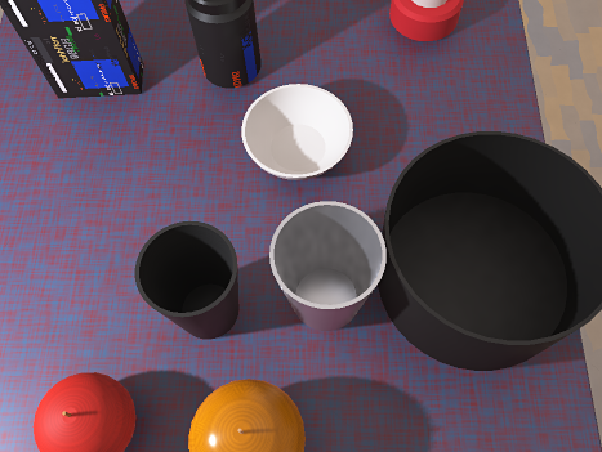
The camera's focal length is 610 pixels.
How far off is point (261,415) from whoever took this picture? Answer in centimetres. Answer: 40.9
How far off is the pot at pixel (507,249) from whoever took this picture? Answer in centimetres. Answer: 53.2
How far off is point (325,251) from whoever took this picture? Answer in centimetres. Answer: 50.4
